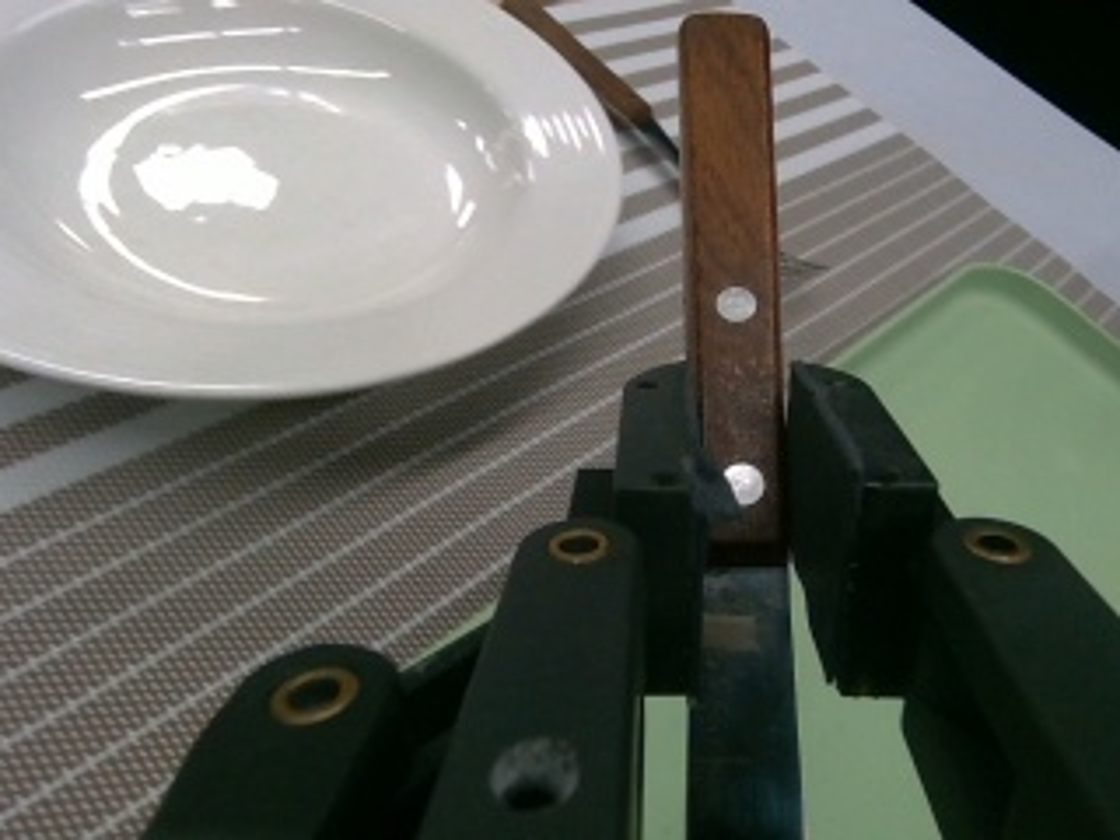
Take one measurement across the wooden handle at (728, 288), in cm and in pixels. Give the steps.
True span ≈ 1.2 cm
Edge pixels: (689, 290), (780, 287)
Span in pixels = √((780 − 689)² + (290 − 287)²) = 91 px
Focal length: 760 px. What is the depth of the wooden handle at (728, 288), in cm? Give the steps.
Depth = focal length × true span / span in pixels = 760 × 1.2 / 91 = 10.0 cm
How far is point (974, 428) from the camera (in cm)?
28.0
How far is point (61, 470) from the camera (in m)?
0.182
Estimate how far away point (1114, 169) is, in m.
0.445
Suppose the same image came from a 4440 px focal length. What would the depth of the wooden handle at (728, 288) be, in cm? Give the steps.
Depth = focal length × true span / span in pixels = 4440 × 1.2 / 91 = 58.5 cm
